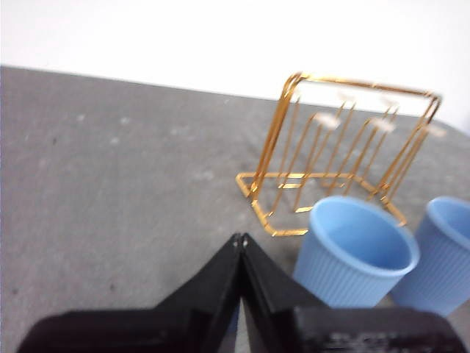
How far ahead along the tool axis is the pale blue ribbed plastic cup at column 364, row 270 from the TCP? Report lengths in millimetres. Roughly is fine. Answer in JSON.
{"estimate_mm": 79}

How far laterally do the gripper fingers have to travel to be aligned with the pale blue ribbed plastic cup at column 364, row 270? Report lengths in millimetres. Roughly is fine. Answer in JSON. Use signs: + is right.
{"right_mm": 85}

vertical distance from gripper axis to the pale blue ribbed plastic cup at column 364, row 270 (gripper frame)? Report lengths in millimetres. Roughly is fine. Answer in JSON. Count down as positive.
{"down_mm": 69}

